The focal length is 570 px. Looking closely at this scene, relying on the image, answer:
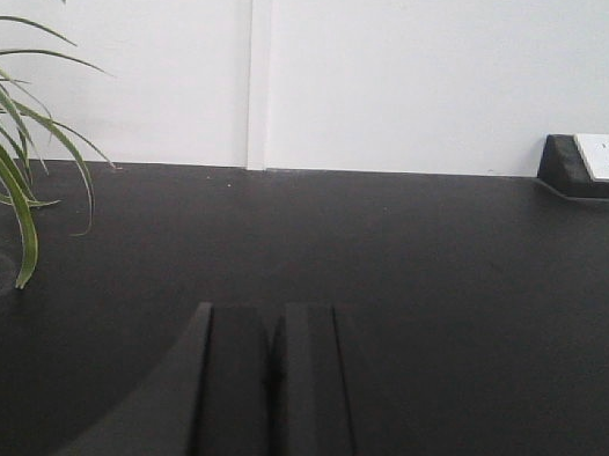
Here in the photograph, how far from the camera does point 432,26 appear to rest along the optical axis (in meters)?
0.785

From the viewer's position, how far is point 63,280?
1.626 ft

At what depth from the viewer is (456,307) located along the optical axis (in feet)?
1.649

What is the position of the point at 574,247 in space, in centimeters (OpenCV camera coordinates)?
(29.4, 2.0, 64.7)

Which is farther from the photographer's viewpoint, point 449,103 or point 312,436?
point 449,103

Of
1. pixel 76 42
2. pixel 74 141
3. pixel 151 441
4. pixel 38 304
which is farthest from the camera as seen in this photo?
pixel 74 141

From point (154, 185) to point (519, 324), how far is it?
466 mm

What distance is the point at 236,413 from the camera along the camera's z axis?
8.6 centimetres

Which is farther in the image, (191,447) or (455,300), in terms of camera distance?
(455,300)

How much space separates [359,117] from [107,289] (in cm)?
47.1

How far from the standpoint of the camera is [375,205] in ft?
2.384

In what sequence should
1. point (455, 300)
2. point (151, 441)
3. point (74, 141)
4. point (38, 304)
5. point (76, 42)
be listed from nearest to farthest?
point (151, 441)
point (38, 304)
point (455, 300)
point (76, 42)
point (74, 141)

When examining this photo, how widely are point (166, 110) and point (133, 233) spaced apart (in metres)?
0.258

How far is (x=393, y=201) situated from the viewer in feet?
2.429

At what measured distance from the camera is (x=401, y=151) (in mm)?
853

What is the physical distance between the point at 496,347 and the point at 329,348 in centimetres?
38.3

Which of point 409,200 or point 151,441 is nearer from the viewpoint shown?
point 151,441

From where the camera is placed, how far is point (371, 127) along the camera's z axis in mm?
834

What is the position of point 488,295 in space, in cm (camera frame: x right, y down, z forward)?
(16.3, 6.0, 52.7)

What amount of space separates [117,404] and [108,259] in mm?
208

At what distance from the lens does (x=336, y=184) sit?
0.790 meters

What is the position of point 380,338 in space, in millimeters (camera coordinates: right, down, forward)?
(58, 84, 448)

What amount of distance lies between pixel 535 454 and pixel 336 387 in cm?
30.7
